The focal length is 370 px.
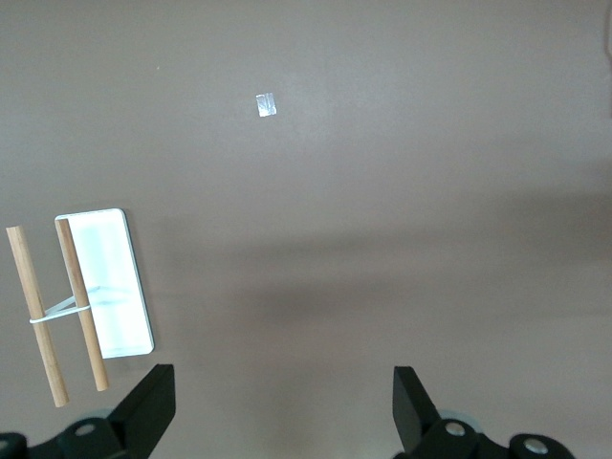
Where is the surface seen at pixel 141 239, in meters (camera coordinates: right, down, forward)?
(-0.262, 0.009, 0.576)

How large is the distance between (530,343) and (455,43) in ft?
1.578

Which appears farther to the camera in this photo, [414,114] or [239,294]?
[239,294]

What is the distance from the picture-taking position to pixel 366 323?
598 mm

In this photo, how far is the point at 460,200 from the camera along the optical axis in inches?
21.97

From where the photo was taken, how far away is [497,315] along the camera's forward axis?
59.2cm

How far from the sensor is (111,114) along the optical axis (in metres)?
0.541

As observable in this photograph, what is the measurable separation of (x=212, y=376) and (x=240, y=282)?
0.568 ft

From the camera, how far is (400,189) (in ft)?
1.825

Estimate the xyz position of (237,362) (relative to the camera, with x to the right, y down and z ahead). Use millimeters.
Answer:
(-118, 215, 614)

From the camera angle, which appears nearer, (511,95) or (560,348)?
(511,95)

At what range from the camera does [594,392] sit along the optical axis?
0.616 metres

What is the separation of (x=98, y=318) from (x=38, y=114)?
32.4cm

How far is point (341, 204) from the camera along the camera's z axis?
1.842 ft

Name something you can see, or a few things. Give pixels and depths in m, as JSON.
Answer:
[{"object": "white tray", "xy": [110, 283], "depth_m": 0.583}]

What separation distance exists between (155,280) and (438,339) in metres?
0.466

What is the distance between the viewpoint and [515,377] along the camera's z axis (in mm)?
612
